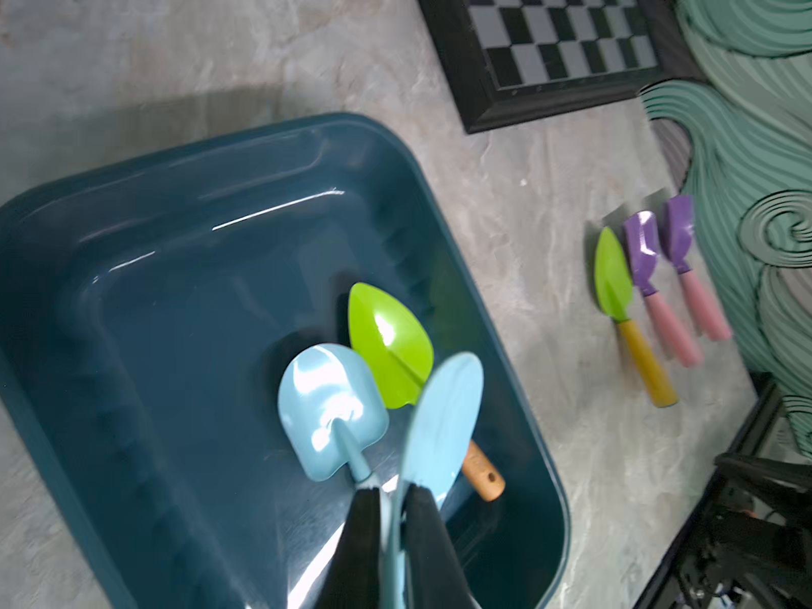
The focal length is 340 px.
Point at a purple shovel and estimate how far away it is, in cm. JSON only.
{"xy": [641, 225], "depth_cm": 43.8}
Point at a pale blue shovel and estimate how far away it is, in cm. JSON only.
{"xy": [333, 415], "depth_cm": 24.9}
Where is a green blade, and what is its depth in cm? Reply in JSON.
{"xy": [614, 284], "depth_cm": 42.2}
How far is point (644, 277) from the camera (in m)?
0.45
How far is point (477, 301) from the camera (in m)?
0.25
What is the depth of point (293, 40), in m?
0.29
